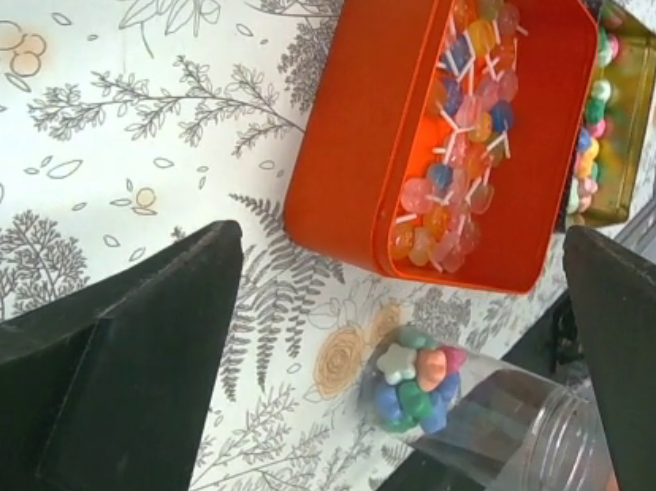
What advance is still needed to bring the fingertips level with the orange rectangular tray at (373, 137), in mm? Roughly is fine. Approximately 97 mm.
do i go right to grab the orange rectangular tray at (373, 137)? No
